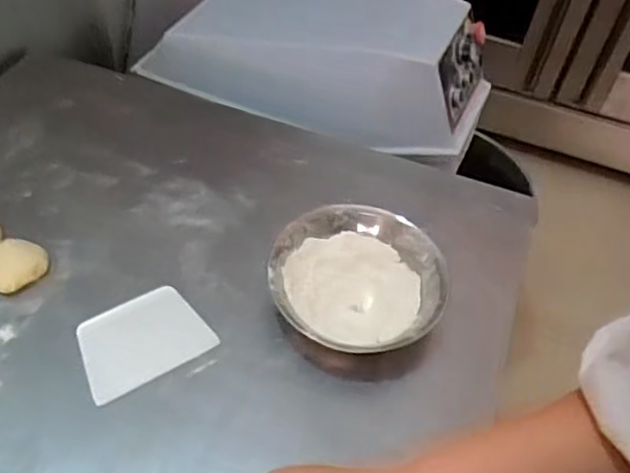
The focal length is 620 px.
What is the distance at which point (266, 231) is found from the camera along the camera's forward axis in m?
0.750

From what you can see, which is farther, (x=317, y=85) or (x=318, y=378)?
(x=317, y=85)

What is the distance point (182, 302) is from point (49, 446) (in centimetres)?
18.9

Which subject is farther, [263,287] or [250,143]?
[250,143]

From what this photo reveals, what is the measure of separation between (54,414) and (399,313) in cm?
36.4

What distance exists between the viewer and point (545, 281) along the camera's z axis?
2.255 metres

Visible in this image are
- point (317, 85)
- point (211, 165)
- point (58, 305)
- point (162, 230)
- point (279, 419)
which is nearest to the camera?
point (279, 419)

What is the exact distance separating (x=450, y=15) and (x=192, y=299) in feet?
2.303

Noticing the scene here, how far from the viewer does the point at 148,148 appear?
843 millimetres

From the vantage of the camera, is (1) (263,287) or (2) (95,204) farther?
(2) (95,204)

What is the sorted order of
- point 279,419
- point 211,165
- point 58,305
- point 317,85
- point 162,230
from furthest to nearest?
point 317,85 > point 211,165 > point 162,230 > point 58,305 > point 279,419

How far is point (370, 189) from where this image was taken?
2.695 ft

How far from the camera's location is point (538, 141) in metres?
1.925

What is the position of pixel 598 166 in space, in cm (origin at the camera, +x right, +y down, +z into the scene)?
(88.4, -21.9, 194.6)

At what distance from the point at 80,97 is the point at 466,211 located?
1.840ft

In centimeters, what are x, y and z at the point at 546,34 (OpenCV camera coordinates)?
(65.4, -57.1, 176.1)

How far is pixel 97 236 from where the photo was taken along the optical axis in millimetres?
740

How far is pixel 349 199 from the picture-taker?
825mm

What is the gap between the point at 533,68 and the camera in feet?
6.062

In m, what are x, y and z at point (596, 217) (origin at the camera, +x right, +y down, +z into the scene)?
(0.945, -0.062, 2.092)

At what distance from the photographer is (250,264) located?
714 millimetres

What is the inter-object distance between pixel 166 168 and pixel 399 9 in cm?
55.3

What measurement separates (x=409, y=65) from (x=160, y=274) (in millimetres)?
514
